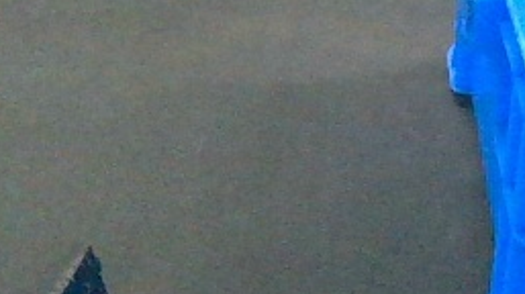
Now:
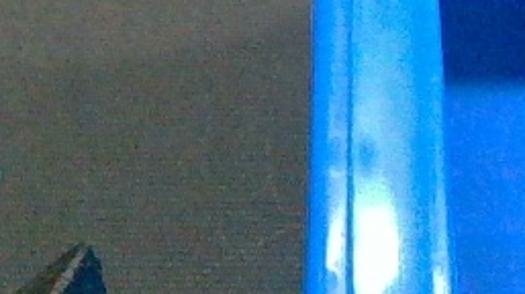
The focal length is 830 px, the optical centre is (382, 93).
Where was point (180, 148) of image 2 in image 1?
[356, 115]
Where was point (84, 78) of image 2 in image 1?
[296, 90]
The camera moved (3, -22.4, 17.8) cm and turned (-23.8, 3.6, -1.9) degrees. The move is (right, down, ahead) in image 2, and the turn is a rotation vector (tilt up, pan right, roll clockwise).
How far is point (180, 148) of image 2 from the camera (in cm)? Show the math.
In image 1: (356, 115)
Lens distortion: small
Without the rotation = (356, 115) rotated by (23.8, -3.6, 1.9) degrees = (304, -250)
Disparity in y = -250 - 148 = -398 px
Pixels from centre = -250 - 93 = -343 px
Depth = (focal length * move down - pixels from centre * move ahead) / disparity = (830 * (-22.4) - (-343) * 17.8) / (-398) = (-18592 - (-6105.4)) / (-398) = -12486.6 / (-398) = 31.4 cm
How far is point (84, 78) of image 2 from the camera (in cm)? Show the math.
In image 1: (296, 90)
Lens distortion: small
Without the rotation = (296, 90) rotated by (23.8, -3.6, 1.9) degrees = (238, -283)
Disparity in y = -283 - 78 = -361 px
Pixels from centre = -283 - 93 = -376 px
Depth = (focal length * move down - pixels from centre * move ahead) / disparity = (830 * (-22.4) - (-376) * 17.8) / (-361) = (-18592 - (-6692.8)) / (-361) = -11899.2 / (-361) = 33.0 cm
